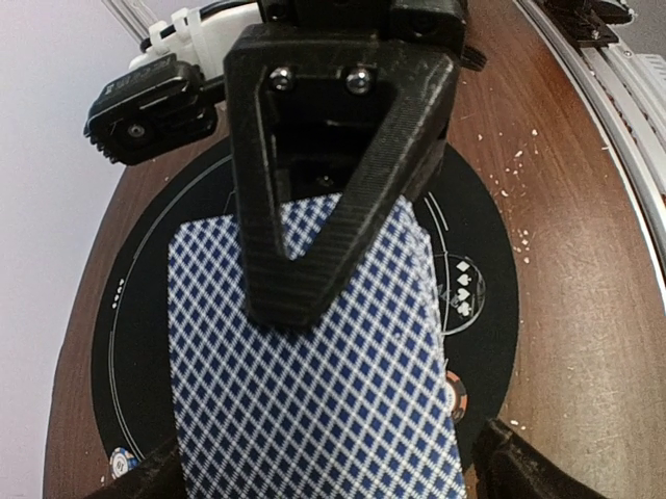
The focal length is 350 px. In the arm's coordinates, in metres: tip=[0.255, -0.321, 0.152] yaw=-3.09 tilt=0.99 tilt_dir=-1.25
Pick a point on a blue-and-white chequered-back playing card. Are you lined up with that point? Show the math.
Blue-and-white chequered-back playing card: pixel (331, 411)
Spot straight below the gripper: (346, 441)
Error right in the picture ≈ 0.008 m, ignoring height (the point only appears left of the landing spot because of the viewpoint)
Error up in the picture ≈ 0.007 m
Picture right, in the arm's axes = (cos(yaw), sin(yaw)) = (cos(-3.09), sin(-3.09)) = (-0.999, -0.052)
Picture up, in the arm's axes = (-sin(yaw), cos(yaw)) = (0.052, -0.999)
Move = error right × picture right + error up × picture up = 0.008 × (-0.999, -0.052) + 0.007 × (0.052, -0.999) = (-0.008, -0.007) m
Target = tip + move = (0.255, -0.321) + (-0.008, -0.007) = (0.247, -0.328) m
Distance to move = √((-0.008)² + (-0.007)²) = 0.011 m
Lined up (within 0.02 m)? 0.011 < 0.02, so yes
